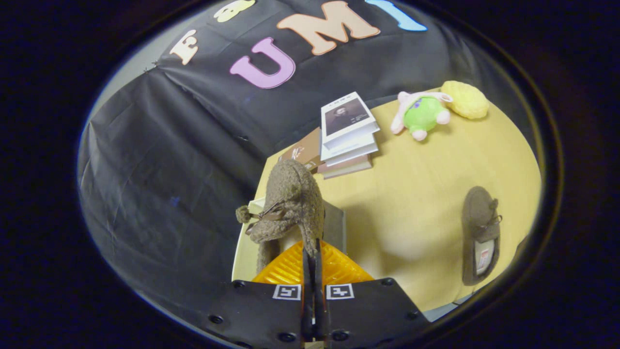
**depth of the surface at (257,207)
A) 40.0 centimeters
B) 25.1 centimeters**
A

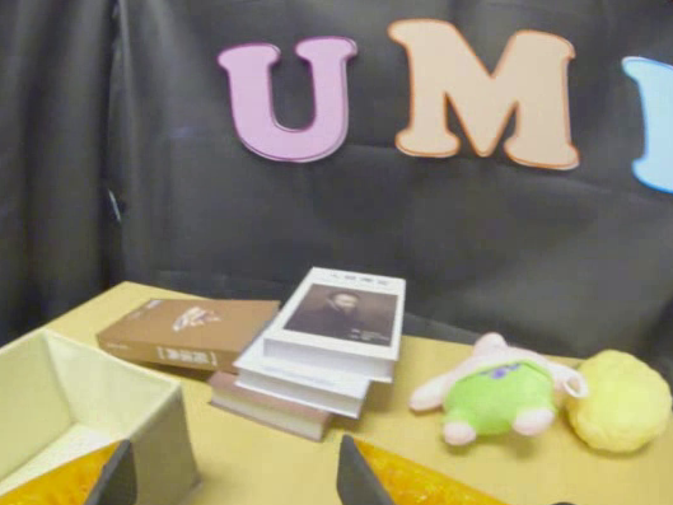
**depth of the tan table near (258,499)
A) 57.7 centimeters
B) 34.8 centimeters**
B

